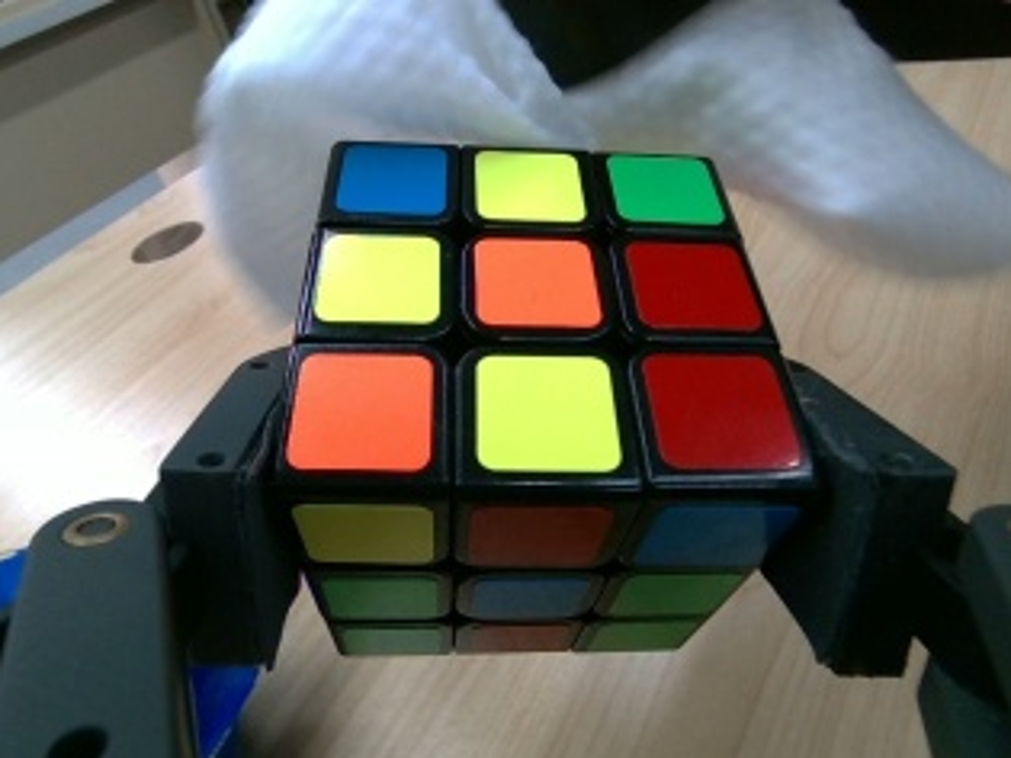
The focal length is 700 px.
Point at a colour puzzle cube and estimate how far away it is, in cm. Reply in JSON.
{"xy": [544, 454], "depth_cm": 6.7}
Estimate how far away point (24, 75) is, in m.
1.383
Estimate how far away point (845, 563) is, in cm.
6.7
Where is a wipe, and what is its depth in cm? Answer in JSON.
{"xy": [765, 88], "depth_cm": 10.9}
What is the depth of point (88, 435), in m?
0.303
